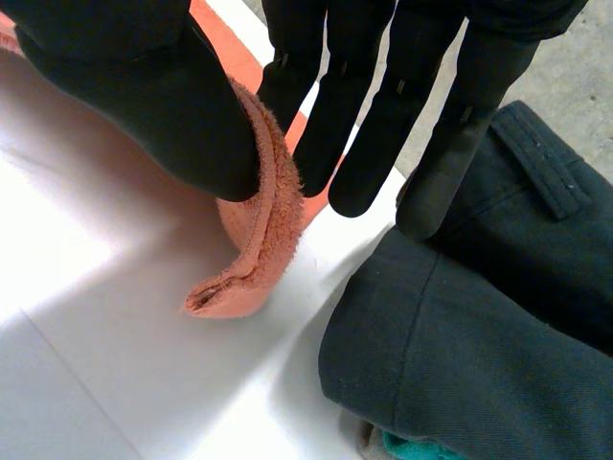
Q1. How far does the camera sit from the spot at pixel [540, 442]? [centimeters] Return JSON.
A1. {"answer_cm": 12.0}

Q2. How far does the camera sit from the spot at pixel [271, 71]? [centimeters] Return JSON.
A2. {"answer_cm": 13.1}

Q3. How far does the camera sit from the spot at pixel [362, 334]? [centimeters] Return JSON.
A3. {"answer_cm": 14.3}

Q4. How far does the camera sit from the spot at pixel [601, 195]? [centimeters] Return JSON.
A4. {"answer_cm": 14.6}

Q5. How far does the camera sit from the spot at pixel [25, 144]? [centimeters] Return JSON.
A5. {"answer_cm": 18.6}

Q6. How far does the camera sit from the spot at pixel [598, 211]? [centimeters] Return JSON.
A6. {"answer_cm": 14.5}

